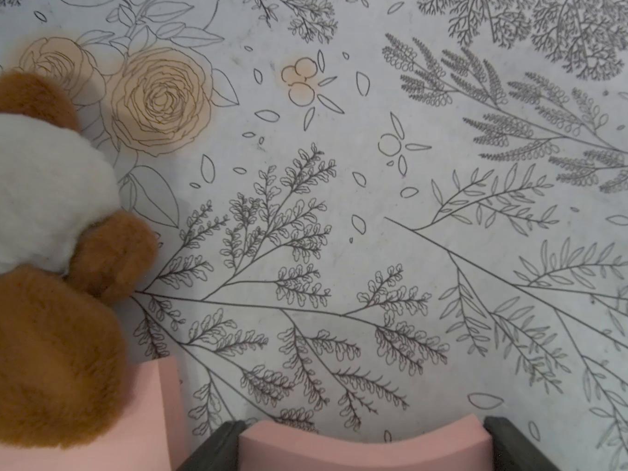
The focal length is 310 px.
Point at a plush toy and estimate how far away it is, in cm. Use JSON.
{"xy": [28, 250], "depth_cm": 7.9}
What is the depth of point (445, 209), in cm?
11.0
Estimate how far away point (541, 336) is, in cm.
10.5
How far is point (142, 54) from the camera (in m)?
0.116
